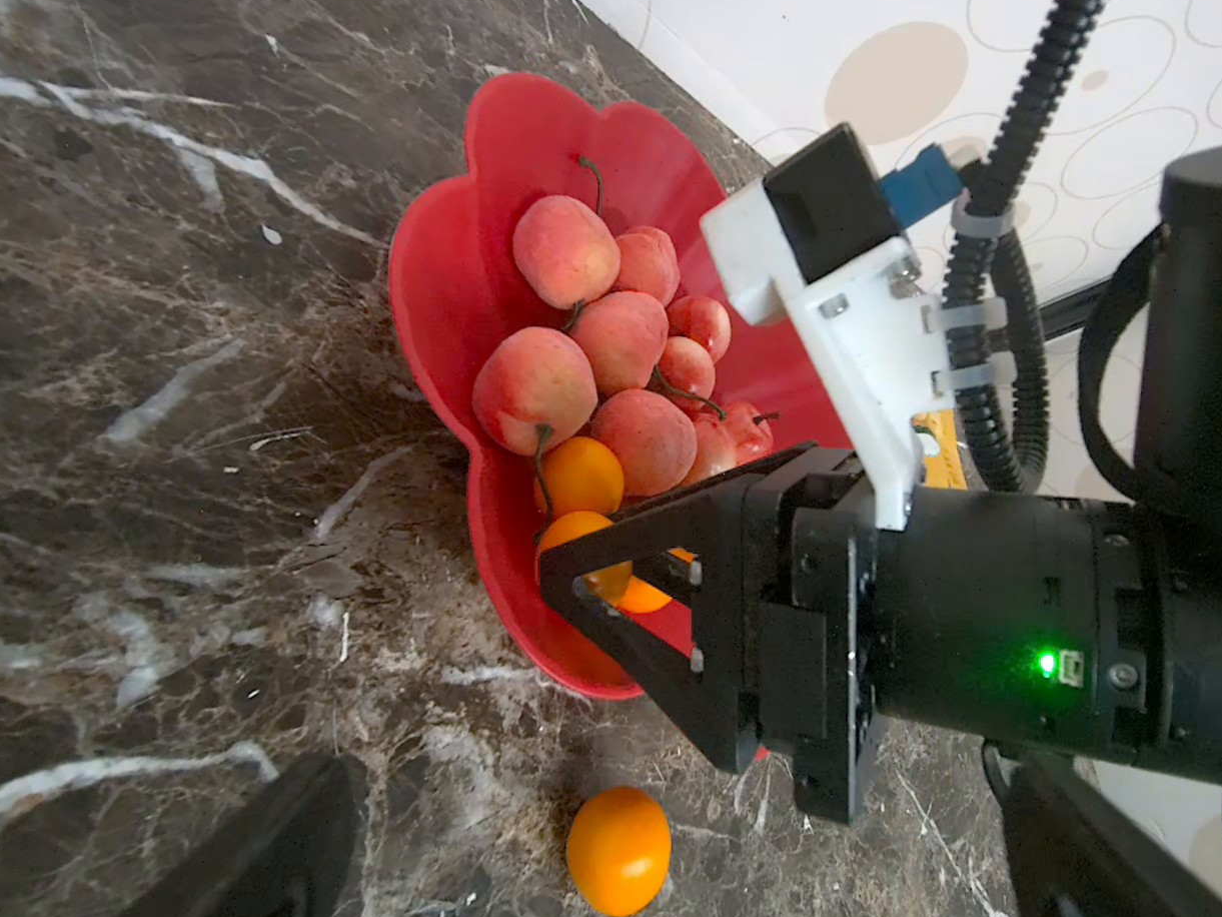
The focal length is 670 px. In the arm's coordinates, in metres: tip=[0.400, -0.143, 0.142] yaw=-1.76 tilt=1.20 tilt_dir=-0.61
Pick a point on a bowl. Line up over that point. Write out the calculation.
Bowl: pixel (452, 277)
Going straight down, the gripper lands at: (304, 817)
Offset right in the image ~ -0.006 m (measured in the arm's xy plane; from this camera angle, the point appears right of the landing spot)
Offset up in the image ~ 0.144 m
Image right, in the arm's axes = (cos(yaw), sin(yaw)) = (cos(-1.76), sin(-1.76)) = (-0.188, -0.982)
Image up, in the arm's axes = (-sin(yaw), cos(yaw)) = (0.982, -0.188)
Move = offset right * image right + offset up * image up = -0.006 * (-0.188, -0.982) + 0.144 * (0.982, -0.188) = (0.143, -0.021) m
Goal = tip + move = (0.400, -0.143) + (0.143, -0.021) = (0.543, -0.164) m
Length of the move = sqrt(0.143**2 + (-0.021)**2) = 0.145 m
Lined up before moving (within 0.02 m)? 0.145 >= 0.02, so no
